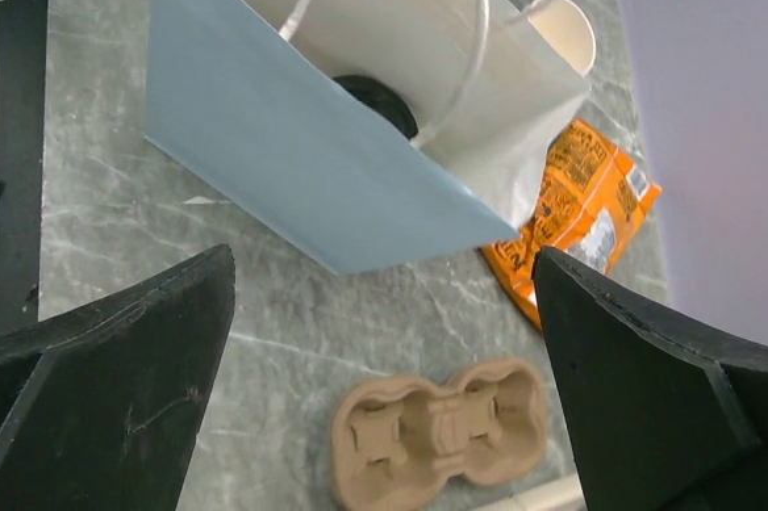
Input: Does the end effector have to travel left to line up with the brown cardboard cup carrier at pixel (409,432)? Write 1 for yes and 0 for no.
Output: 0
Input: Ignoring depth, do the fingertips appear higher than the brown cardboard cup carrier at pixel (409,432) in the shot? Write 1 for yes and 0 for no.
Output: 1
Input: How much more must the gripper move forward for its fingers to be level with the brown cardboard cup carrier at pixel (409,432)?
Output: 0.049 m
